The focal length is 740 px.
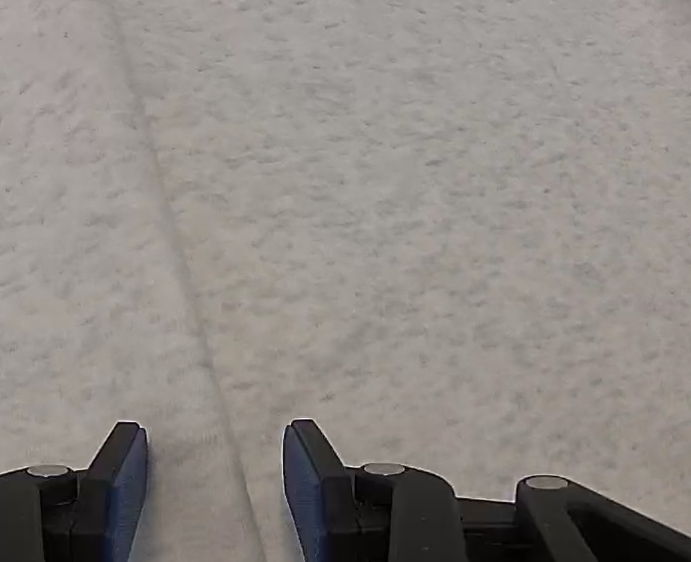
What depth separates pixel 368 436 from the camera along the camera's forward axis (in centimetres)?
20.0

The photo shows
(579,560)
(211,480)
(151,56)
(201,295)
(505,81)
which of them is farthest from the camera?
(505,81)

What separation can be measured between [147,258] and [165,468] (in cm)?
5.9

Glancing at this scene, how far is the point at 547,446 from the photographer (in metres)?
0.214

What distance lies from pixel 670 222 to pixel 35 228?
9.00 inches

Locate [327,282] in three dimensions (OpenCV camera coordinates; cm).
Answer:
(-0.5, 0.1, 21.8)

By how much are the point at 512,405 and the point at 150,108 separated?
0.477 ft

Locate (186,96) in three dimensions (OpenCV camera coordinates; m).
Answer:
(-0.051, -0.061, 0.235)

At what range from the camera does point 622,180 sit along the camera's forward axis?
276 mm

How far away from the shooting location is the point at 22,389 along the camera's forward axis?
0.170m

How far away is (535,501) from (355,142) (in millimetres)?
169

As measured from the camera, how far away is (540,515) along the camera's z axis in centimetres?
9.2

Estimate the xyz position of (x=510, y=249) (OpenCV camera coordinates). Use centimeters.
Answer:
(5.5, -1.0, 24.4)

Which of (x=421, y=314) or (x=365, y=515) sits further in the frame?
(x=421, y=314)

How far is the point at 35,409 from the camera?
0.169 meters

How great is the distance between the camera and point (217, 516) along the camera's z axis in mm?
167

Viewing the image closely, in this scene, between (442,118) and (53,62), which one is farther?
(442,118)

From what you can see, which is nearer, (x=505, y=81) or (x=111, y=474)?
(x=111, y=474)

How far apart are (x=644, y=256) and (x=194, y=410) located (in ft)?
0.568

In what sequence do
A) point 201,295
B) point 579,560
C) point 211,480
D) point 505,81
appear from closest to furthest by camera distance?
1. point 579,560
2. point 211,480
3. point 201,295
4. point 505,81

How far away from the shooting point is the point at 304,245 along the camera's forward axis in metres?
0.222

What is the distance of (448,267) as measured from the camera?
0.233 m

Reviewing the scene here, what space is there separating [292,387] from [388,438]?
0.030m
